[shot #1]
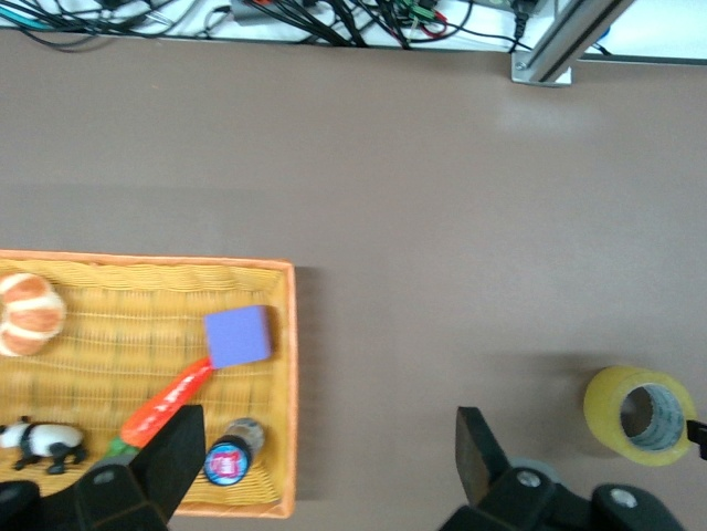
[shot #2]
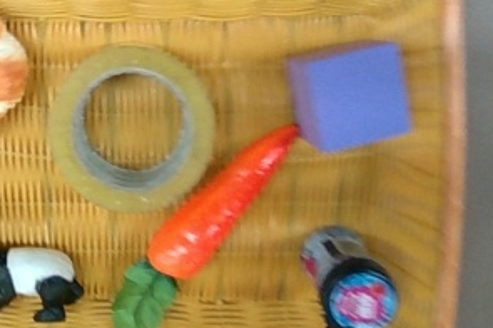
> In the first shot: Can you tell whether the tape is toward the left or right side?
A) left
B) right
B
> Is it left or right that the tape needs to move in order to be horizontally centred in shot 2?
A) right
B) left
A
